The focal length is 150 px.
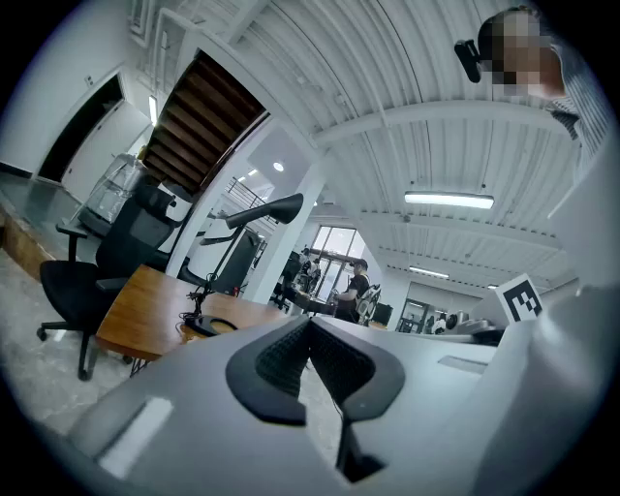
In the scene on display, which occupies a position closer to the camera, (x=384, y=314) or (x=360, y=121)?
(x=360, y=121)

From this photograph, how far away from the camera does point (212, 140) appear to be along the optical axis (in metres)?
1.72

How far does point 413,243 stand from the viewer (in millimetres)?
3455

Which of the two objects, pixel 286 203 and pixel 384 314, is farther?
pixel 384 314

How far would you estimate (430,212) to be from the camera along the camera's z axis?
7.216 feet

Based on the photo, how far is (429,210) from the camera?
2.17 metres

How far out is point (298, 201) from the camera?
58.2 centimetres

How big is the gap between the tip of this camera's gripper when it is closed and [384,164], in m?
2.38

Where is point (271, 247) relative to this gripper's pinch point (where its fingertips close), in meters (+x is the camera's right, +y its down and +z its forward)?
(-0.455, -0.037, 1.570)

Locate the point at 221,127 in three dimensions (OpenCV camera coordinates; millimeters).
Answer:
(-1298, -1747, 1595)

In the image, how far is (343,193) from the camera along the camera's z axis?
2.47 meters

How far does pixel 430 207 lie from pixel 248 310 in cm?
300.6

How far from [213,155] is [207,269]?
6.320 ft

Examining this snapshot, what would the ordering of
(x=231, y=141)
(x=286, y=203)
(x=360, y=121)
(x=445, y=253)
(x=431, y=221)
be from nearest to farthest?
(x=286, y=203), (x=360, y=121), (x=231, y=141), (x=431, y=221), (x=445, y=253)

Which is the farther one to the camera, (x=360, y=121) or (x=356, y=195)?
(x=356, y=195)

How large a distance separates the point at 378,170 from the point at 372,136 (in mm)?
567

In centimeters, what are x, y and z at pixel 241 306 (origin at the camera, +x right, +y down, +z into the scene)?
(-43.1, 38.3, 83.8)

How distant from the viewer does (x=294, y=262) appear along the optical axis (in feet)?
8.98

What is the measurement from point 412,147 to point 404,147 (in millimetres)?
98

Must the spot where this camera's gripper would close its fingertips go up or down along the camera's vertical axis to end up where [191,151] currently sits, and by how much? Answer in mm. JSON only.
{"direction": "up", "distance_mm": 1675}

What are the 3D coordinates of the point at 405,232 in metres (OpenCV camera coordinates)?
(2.329, -0.322, 3.191)

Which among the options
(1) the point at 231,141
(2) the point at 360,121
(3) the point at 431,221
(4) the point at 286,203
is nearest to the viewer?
(4) the point at 286,203

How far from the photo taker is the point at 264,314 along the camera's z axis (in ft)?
2.93

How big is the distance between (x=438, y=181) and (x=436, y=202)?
366 millimetres

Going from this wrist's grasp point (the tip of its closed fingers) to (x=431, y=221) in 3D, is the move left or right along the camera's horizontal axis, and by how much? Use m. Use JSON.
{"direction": "right", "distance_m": 2.272}

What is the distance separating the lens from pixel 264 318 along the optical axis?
32.32 inches

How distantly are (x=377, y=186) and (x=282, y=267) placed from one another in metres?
2.08
